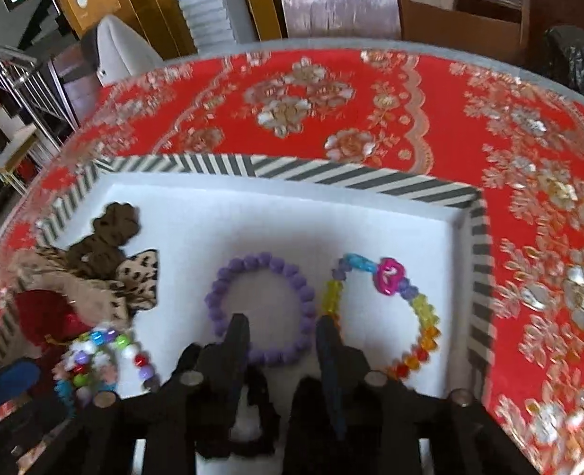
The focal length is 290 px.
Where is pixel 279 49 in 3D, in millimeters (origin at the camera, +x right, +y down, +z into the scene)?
(-15, -274, 360)

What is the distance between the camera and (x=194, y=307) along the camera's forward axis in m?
0.168

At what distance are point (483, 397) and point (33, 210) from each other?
50.9cm

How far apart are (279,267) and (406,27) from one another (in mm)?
741

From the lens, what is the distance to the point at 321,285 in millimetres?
163

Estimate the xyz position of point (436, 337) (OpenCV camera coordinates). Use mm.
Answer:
(76, 51, 132)

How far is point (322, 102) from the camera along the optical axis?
27.6 centimetres

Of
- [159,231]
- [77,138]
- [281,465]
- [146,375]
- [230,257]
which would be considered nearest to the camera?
[281,465]

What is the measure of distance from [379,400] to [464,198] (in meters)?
0.133

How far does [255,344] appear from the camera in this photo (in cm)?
14.9

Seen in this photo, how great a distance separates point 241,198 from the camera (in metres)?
0.209

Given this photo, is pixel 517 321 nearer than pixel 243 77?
Yes

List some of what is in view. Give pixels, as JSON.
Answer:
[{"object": "purple bead bracelet", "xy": [261, 309]}]

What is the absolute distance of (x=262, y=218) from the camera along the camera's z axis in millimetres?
196

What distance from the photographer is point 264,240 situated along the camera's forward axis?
186 millimetres

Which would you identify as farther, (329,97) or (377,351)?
(329,97)

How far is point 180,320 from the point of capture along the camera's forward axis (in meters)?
0.164

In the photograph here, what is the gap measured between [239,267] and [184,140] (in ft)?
0.598
